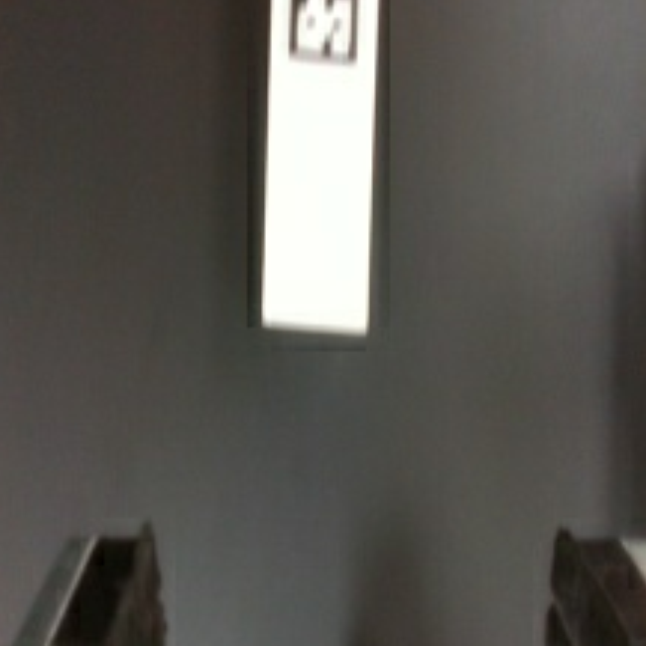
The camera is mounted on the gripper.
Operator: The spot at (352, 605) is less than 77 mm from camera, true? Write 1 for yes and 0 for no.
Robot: 0
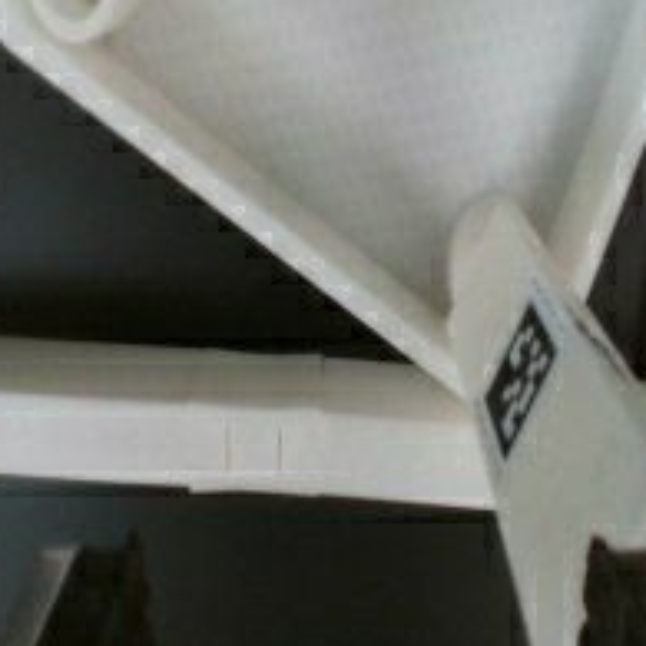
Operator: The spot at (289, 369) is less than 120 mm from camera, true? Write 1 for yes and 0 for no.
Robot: 0
